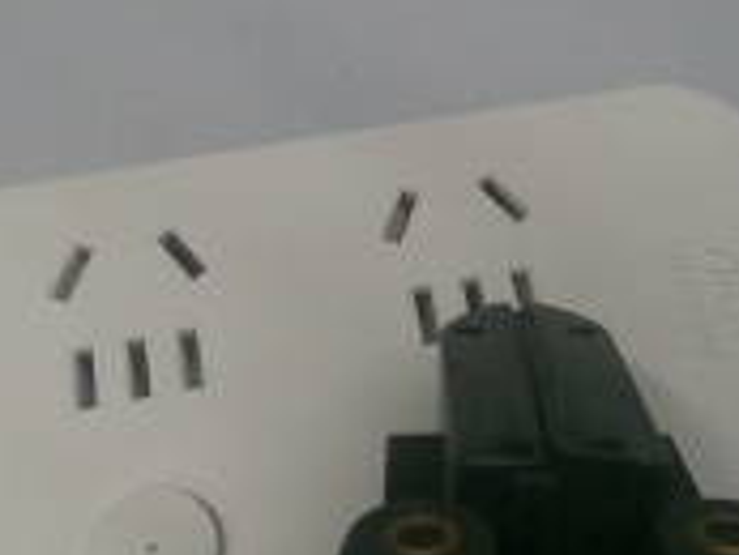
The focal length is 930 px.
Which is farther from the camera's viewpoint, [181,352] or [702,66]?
[702,66]

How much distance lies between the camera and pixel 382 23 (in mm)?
172

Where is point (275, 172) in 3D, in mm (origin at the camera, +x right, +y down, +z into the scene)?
(-12, -13, 123)

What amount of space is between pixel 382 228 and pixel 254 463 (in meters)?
0.034

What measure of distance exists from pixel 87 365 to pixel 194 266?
0.018m

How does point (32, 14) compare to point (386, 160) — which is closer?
point (386, 160)

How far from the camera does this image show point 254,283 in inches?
4.58

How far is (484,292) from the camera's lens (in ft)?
0.379

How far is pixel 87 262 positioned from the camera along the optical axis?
11.8cm

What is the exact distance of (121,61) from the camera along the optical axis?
16.9cm

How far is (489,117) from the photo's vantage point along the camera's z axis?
126mm

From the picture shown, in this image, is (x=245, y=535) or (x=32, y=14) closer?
(x=245, y=535)

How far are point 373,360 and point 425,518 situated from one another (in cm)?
4.2

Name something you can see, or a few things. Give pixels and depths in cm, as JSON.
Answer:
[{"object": "round white button", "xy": [155, 552], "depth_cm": 10.2}]

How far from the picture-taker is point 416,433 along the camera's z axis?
0.095 m

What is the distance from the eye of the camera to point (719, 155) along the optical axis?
0.123 metres

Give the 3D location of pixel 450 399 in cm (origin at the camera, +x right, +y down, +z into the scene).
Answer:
(0.7, 1.1, 8.1)

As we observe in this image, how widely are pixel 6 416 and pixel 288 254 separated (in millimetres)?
38
